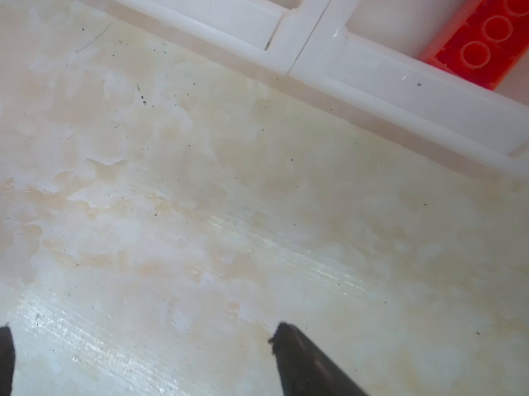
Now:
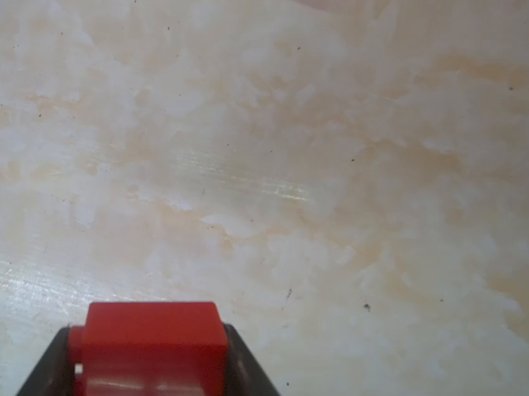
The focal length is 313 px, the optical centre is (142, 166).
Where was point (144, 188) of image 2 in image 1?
[245, 308]
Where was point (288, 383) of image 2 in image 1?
out of view
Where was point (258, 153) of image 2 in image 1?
[371, 301]
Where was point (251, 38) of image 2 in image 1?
[376, 185]
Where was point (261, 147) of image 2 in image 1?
[375, 295]
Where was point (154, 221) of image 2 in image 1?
[251, 344]
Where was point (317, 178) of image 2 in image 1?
[435, 342]
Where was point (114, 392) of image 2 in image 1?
moved
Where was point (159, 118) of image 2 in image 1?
[270, 242]
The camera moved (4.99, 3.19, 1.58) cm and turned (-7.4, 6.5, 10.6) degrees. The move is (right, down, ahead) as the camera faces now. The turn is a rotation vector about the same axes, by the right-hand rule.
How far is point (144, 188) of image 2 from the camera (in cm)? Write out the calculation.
Match in image 1: (245, 308)
Lens distortion: small, but non-square pixels can throw off triangulation
Depth ≈ 18.6 cm
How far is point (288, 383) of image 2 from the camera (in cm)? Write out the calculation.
Match in image 1: out of view, so can't triangulate
Depth ≈ 18.8 cm
